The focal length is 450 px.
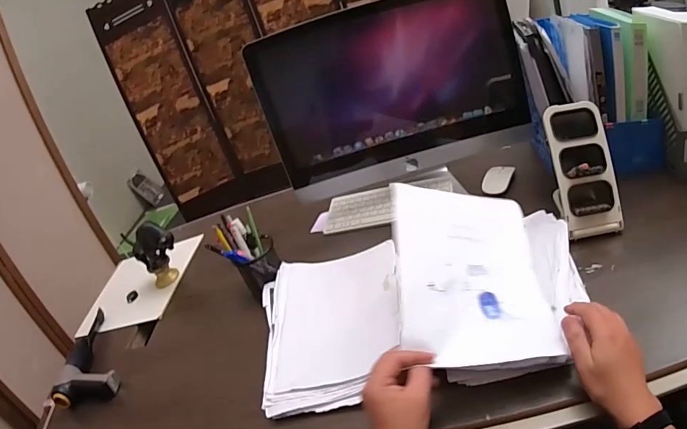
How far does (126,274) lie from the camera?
1.119 m

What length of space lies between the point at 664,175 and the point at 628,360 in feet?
1.765

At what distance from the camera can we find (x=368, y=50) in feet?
2.689

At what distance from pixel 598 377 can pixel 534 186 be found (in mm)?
567

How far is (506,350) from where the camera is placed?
1.619ft

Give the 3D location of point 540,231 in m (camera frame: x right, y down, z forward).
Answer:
(0.327, 0.024, 0.694)

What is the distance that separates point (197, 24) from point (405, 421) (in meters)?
2.609

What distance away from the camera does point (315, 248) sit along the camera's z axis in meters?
0.886

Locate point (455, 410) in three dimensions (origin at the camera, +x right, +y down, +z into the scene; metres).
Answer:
(0.137, 0.243, 0.505)

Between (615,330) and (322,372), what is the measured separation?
40.0 cm

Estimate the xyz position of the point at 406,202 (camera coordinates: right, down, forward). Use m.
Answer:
(0.090, -0.018, 0.633)

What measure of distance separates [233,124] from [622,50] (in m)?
2.445

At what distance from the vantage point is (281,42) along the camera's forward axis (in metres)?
0.816

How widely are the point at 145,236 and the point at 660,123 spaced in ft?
3.806

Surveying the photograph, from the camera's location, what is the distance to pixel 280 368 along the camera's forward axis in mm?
637

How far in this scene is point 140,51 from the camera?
8.089ft

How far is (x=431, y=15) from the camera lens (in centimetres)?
80.7

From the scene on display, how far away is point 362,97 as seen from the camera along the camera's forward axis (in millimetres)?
858
